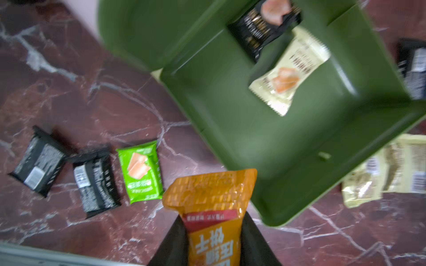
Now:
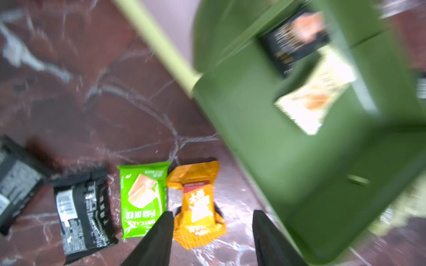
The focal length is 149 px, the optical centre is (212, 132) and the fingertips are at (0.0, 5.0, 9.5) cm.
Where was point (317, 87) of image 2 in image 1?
[287, 69]
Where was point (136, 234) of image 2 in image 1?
[139, 199]
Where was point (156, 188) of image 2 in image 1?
[147, 162]
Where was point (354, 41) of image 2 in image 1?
[327, 18]
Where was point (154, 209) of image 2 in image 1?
[149, 179]
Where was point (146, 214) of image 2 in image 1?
[144, 183]
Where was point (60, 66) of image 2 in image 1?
[67, 68]
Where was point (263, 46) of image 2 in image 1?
[233, 33]
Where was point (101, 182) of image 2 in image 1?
[105, 159]
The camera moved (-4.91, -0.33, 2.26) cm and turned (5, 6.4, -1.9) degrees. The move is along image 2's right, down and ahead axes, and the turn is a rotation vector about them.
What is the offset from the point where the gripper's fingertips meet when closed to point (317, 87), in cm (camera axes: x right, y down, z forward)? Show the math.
Same point in image 1: (287, 69)
Lens distortion: small
With the camera's turn undone = (287, 69) rotated by (-5, -6.4, 1.9) degrees = (267, 88)
Shift in x = 267 - 317 = -50 px
Pixels from centre = 267 - 212 = 55 px
Depth = (focal length * move right - pixels from centre * move ahead) / shift = (149 * (-4.91) - 55 * 2.26) / (-50) = (-731.59 - 124.3) / (-50) = -855.89 / (-50) = 17.1 cm
Right of the camera ~ 12.0 cm
Down from the camera ~ -4.8 cm
Offset = (right, down, depth) - fingertips = (12.0, -4.8, 17.1) - (0.0, 5.0, 9.5) = (12.0, -9.8, 7.6) cm
Between the fingers? no
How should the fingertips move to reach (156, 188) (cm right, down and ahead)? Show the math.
Same point in image 1: (147, 162)
Lens distortion: small
With the camera's turn undone = (147, 162) rotated by (-5, -6.4, 1.9) degrees = (123, 175)
Shift in x = 123 - 156 = -33 px
Pixels from centre = 123 - 212 = -89 px
Depth = (focal length * move right - pixels from centre * move ahead) / shift = (149 * (-4.91) - (-89) * 2.26) / (-33) = (-731.59 - (-201.14)) / (-33) = -530.45 / (-33) = 16.1 cm
Right of the camera ~ -6.1 cm
Down from the camera ~ 5.7 cm
Offset = (right, down, depth) - fingertips = (-6.1, 5.7, 16.1) - (0.0, 5.0, 9.5) = (-6.1, 0.7, 6.6) cm
Between the fingers? no
